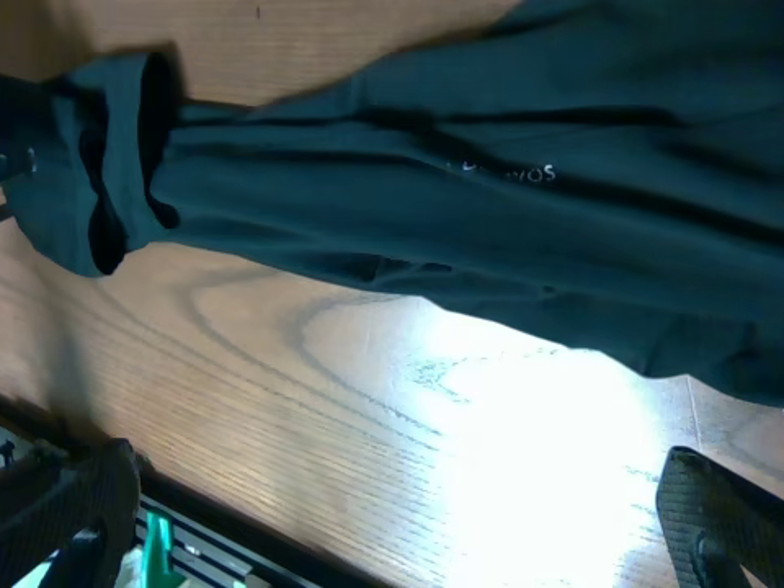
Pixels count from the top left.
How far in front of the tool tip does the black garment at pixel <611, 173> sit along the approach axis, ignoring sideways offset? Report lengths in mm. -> 148 mm forward.
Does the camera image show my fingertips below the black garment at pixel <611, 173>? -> Yes.
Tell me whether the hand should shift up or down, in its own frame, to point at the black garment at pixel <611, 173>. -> It's up in the gripper's frame.
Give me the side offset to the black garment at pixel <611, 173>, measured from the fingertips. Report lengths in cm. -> Best guess: 8.7 cm to the right.
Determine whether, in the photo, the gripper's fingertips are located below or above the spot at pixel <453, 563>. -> The gripper's fingertips appear above the spot at pixel <453, 563> in the photo.
